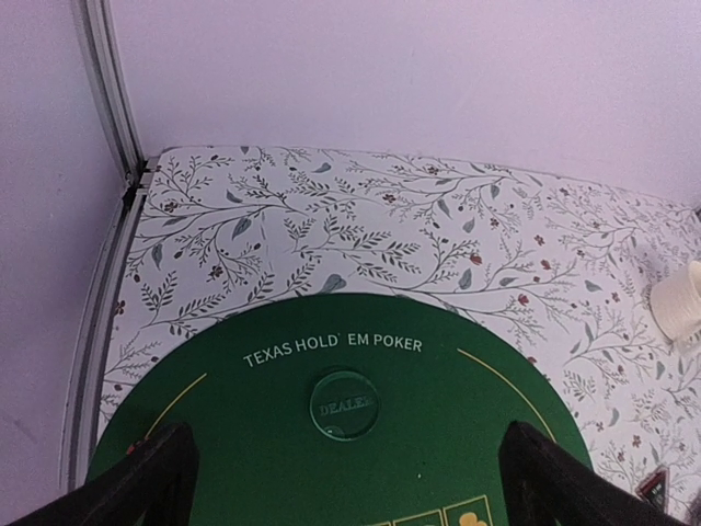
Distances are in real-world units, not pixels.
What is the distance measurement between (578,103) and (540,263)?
24.0 cm

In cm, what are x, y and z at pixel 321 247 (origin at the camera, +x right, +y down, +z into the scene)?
(-2.8, -1.2, 39.4)

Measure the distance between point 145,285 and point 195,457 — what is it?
0.288 metres

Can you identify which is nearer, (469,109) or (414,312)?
(414,312)

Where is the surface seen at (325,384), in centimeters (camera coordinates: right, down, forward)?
(-1.9, 10.7, 30.6)

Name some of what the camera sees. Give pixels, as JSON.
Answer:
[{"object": "clear disc", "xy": [344, 404]}]

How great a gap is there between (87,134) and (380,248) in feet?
1.176

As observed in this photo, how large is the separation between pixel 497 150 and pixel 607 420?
1.288 feet

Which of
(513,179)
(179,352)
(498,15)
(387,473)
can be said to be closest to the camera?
(387,473)

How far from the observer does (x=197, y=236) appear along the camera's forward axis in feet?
1.232

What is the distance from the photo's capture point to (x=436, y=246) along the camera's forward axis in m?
0.420

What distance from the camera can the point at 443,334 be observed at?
0.356 metres

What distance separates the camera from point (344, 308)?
35.6cm

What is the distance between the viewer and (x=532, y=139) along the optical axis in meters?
0.487

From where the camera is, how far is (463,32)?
0.352 meters

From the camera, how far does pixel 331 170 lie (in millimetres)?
461

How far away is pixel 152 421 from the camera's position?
0.264 meters

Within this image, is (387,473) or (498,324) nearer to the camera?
(387,473)
